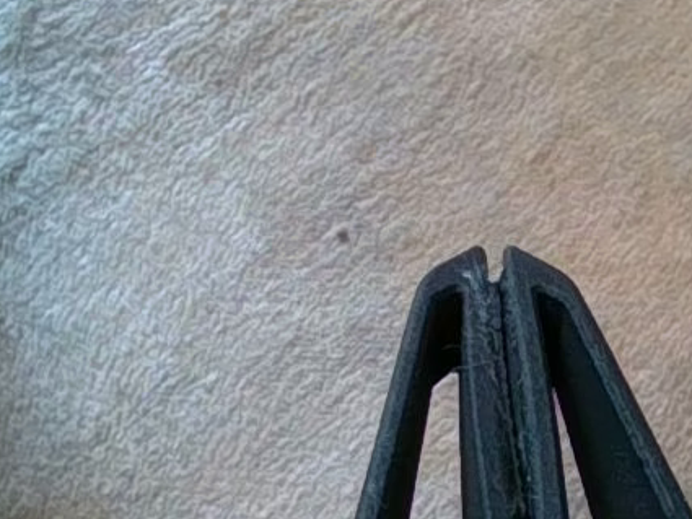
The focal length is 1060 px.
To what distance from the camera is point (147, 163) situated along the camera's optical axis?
677mm

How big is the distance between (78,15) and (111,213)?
129 millimetres

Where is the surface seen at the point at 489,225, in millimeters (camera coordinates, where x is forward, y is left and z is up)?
(664, -89, 20)

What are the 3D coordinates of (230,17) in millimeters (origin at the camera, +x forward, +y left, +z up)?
(690, 73, 151)

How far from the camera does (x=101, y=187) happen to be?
675 mm

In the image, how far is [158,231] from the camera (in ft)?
2.200

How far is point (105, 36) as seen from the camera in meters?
0.690

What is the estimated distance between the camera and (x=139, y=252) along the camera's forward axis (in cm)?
66.9

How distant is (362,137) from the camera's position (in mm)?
677

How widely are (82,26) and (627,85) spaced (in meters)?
0.346

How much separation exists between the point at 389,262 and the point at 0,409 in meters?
0.255

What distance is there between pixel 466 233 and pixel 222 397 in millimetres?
181

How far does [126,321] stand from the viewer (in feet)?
2.174

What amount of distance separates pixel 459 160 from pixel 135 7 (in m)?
0.226

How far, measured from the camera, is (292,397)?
25.72 inches

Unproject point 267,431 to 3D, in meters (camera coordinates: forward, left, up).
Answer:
(0.651, 0.048, -0.107)

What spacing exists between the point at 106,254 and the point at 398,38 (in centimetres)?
22.8

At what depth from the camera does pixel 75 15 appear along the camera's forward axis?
692 millimetres
